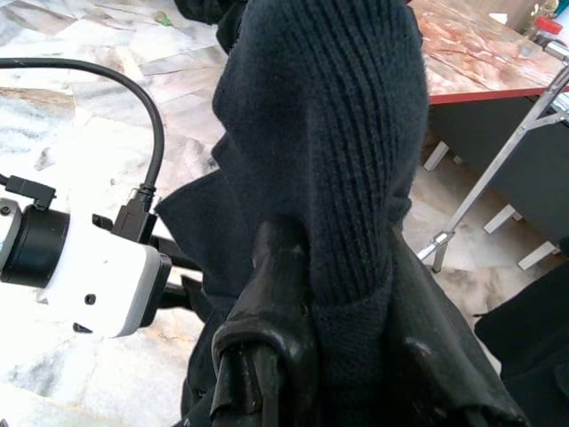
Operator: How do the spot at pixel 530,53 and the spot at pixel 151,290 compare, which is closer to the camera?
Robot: spot at pixel 151,290
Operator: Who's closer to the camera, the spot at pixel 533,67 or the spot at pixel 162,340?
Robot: spot at pixel 533,67
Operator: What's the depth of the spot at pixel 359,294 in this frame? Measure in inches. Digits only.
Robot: 2.3
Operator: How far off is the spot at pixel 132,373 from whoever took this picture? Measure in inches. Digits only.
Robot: 32.5
